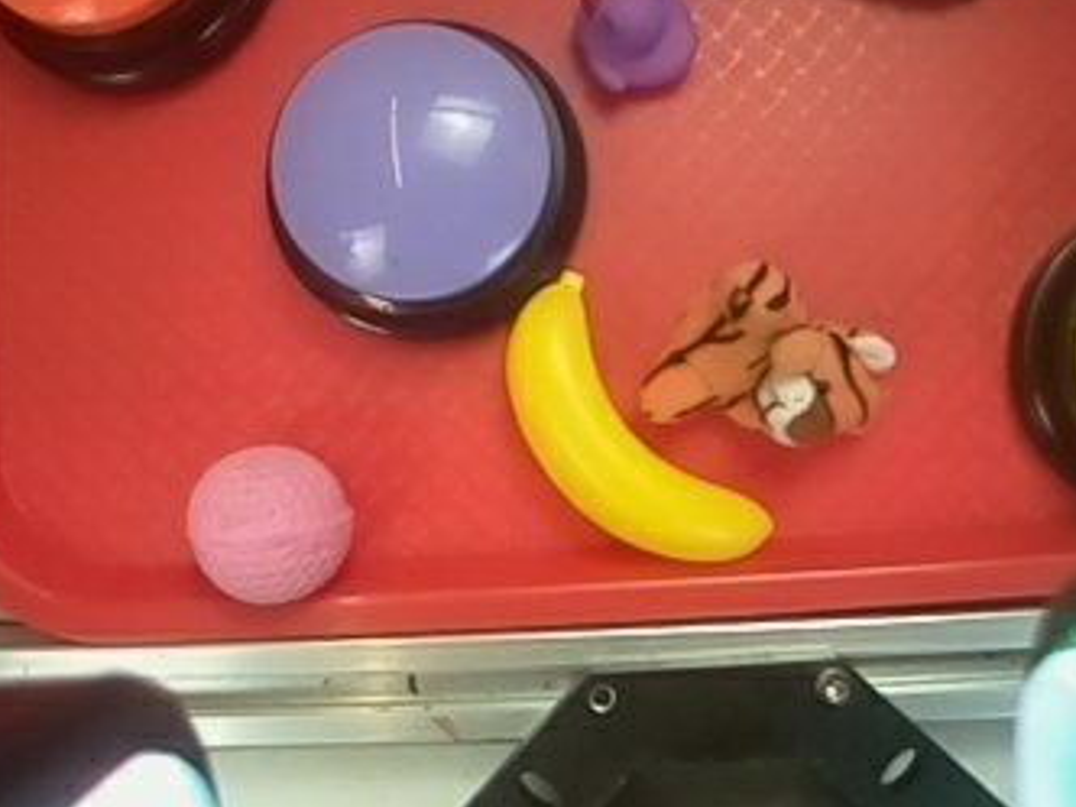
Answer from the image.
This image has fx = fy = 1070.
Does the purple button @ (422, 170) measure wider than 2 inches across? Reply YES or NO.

YES

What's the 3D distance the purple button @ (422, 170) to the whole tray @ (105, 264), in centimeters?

9.9 centimeters

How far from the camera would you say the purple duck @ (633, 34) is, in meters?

0.281 meters

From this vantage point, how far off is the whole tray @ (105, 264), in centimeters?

29.5 centimeters

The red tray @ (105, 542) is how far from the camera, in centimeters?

28.9 centimeters

